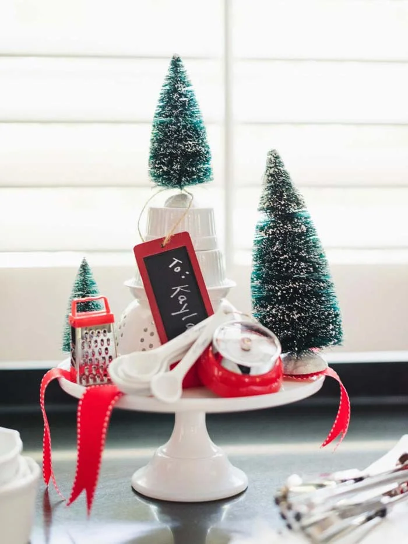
A gripper closing on the mini cheese grater needs an opening of about 0.041 metres.
Judging from the image, the white measuring spoon set is about 0.118 metres long.
The true width of the chalkboard gift tag is 0.055 metres.
The physical length of the clear glass lid comes to roughly 0.062 metres.
The longest visible dimension of the mini cheese grater is 0.082 metres.
